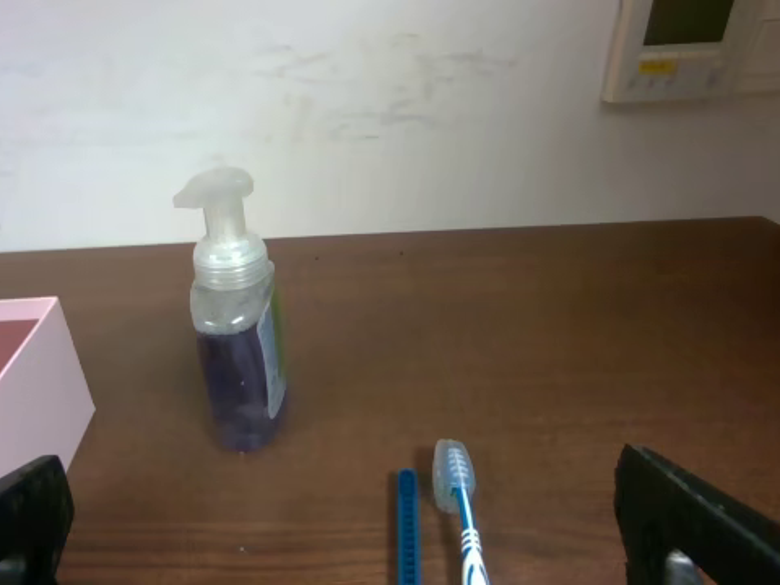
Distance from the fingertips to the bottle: 0.199 m.
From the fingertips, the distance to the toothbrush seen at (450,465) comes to 0.216 m.
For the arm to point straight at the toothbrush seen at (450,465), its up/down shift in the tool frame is 0.136 m down.
